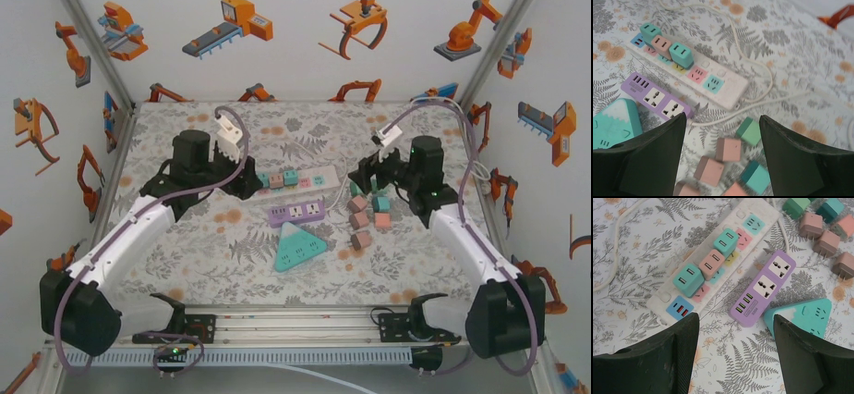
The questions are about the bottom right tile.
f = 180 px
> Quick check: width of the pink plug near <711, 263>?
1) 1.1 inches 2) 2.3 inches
1
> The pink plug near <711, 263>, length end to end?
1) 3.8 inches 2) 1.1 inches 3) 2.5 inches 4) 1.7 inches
4
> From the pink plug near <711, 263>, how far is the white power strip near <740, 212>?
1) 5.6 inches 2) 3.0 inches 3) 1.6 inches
1
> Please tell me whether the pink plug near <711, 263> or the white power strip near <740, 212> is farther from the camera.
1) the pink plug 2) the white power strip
2
